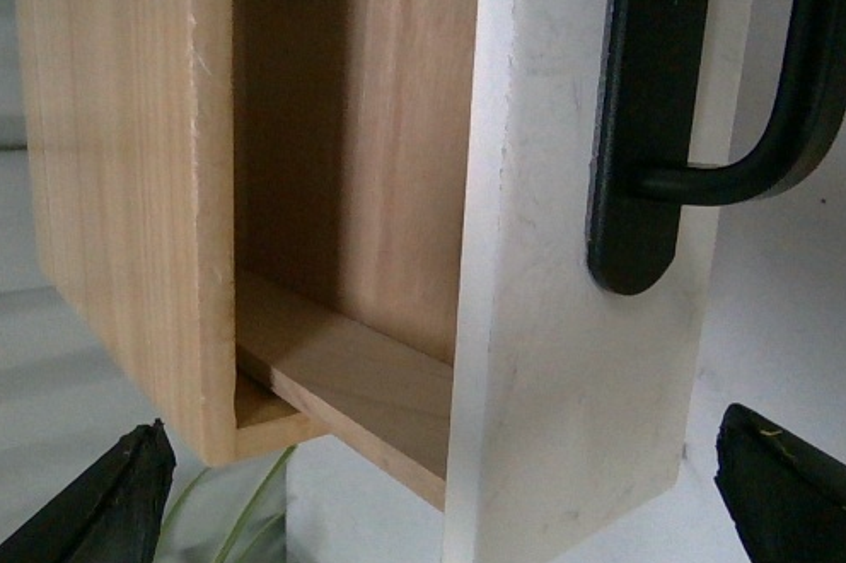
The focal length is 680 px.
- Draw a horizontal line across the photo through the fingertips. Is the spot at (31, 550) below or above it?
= below
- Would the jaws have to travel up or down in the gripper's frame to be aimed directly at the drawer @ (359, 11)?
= up
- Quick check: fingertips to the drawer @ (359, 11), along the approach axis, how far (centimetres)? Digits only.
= 19.4
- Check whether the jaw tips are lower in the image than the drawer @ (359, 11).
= yes
